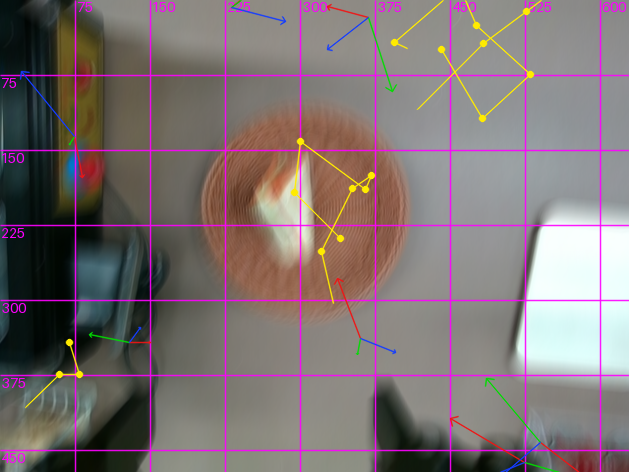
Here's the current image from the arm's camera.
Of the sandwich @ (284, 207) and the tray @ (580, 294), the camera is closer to the sandwich.
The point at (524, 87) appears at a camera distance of 22.1 inches.
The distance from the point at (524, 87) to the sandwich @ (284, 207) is 16.0 inches.
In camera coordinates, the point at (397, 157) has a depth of 22.6 inches.
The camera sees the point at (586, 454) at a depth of 23.9 inches.
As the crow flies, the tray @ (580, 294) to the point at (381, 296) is 12.3 inches.
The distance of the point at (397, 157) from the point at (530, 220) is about 9.0 inches.
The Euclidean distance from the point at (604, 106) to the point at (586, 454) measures 21.3 inches.
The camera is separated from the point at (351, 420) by 24.9 inches.
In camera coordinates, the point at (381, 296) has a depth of 23.7 inches.
